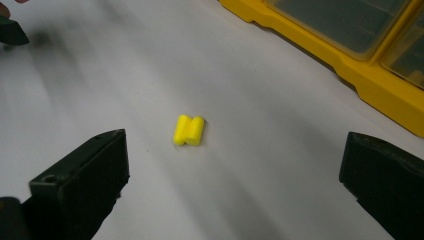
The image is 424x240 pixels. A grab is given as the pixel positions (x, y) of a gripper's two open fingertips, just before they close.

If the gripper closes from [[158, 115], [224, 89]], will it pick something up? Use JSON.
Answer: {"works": false, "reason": "misses"}

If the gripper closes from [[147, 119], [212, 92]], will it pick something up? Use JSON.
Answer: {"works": false, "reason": "misses"}

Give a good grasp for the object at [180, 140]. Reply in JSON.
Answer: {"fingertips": [[164, 133], [217, 131]]}

